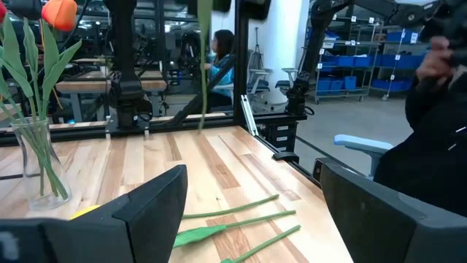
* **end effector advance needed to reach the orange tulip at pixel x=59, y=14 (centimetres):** 25.2
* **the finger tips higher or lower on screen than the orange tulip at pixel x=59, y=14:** lower
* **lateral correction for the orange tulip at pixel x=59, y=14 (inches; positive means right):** -9.7
